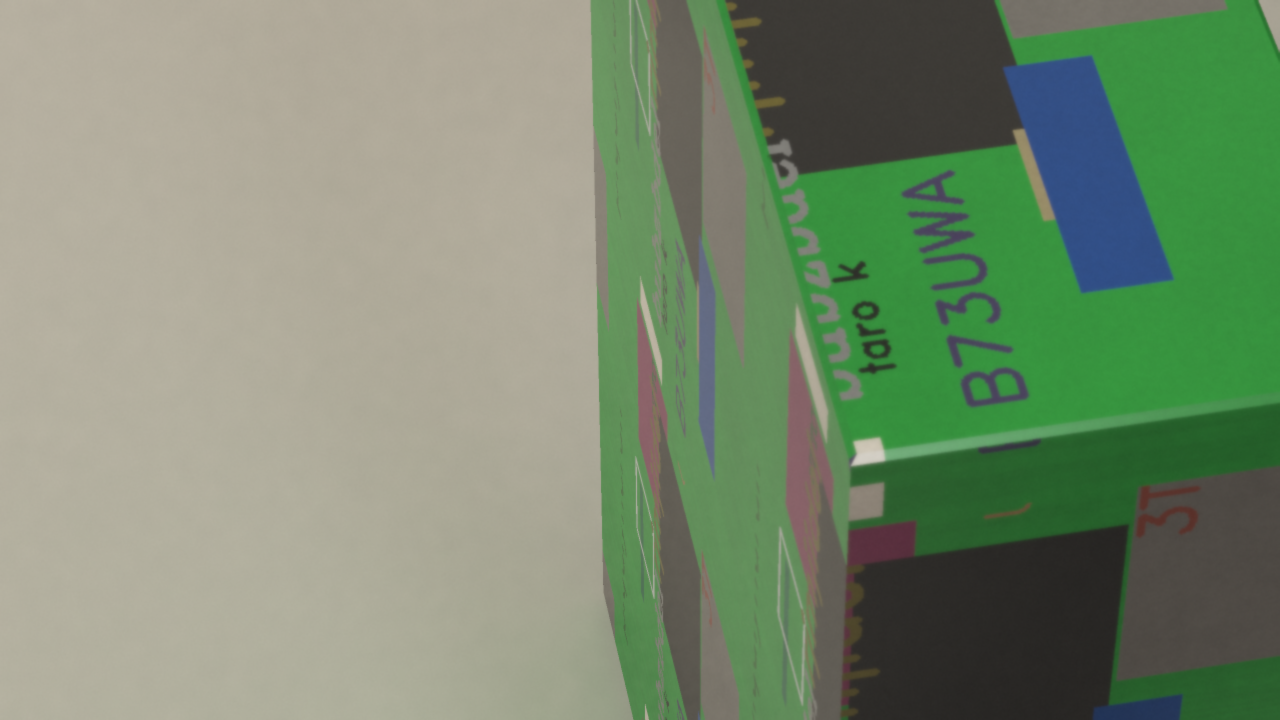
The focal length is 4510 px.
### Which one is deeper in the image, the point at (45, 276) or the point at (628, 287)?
The point at (45, 276).

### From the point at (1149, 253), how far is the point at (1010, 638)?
~1.7 inches.

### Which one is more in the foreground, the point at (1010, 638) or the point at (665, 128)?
The point at (1010, 638).

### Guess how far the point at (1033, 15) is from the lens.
~19.8 inches.

